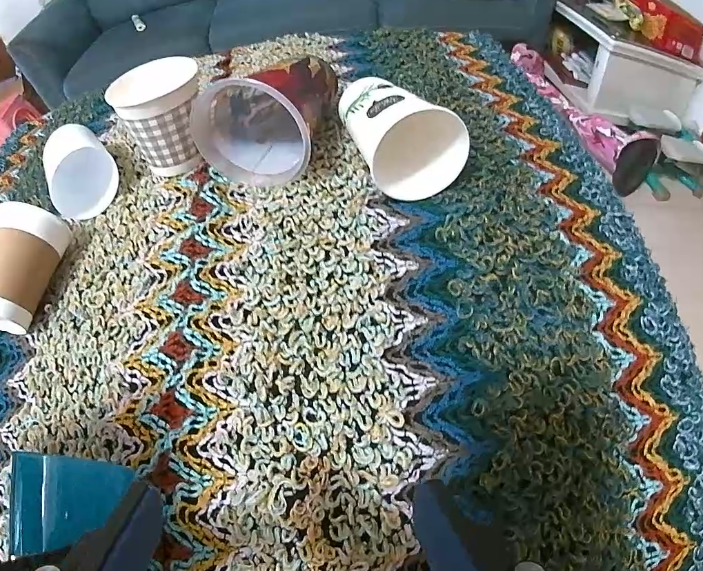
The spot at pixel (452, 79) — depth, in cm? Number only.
39
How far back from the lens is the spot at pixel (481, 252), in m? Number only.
0.26
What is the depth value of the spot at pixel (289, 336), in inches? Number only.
9
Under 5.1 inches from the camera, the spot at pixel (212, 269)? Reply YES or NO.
NO.
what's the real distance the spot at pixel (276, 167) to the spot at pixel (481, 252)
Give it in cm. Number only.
16
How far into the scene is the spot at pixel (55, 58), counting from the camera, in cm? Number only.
117
